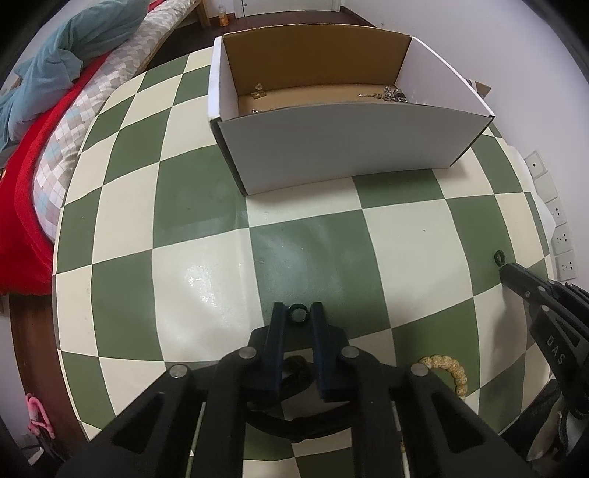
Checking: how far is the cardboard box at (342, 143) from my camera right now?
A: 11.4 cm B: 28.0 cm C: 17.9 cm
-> A
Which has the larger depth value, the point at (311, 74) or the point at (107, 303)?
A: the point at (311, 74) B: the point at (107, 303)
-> A
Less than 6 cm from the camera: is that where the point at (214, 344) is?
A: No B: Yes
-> A
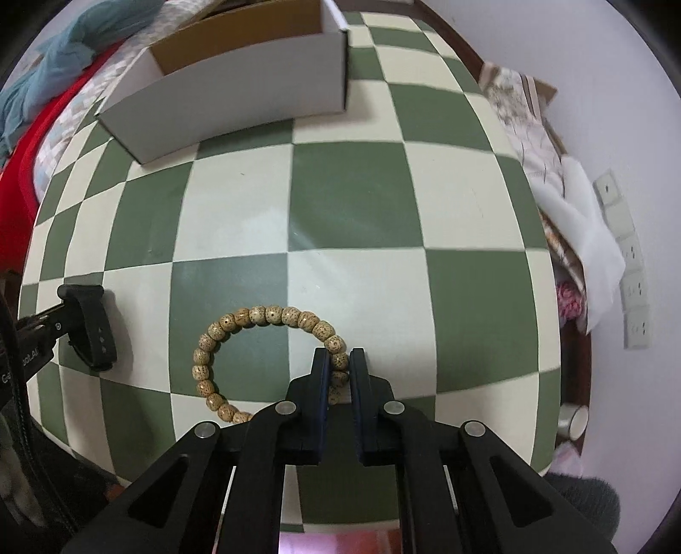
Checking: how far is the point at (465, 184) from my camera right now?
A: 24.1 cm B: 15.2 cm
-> B
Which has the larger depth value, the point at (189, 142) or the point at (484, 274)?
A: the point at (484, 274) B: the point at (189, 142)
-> B
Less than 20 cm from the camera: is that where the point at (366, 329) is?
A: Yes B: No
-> A
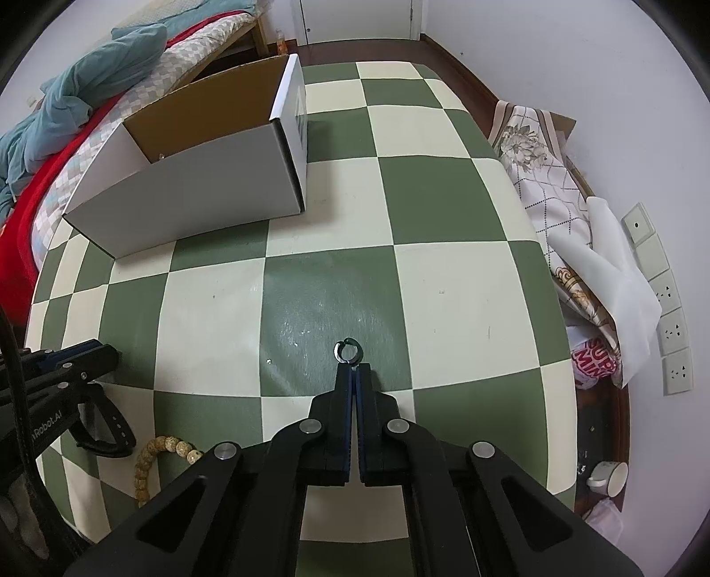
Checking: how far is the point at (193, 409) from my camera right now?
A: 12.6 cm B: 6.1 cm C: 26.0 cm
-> A
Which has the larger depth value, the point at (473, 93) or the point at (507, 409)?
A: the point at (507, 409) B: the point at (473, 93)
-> B
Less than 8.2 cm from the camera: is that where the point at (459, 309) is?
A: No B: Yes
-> A
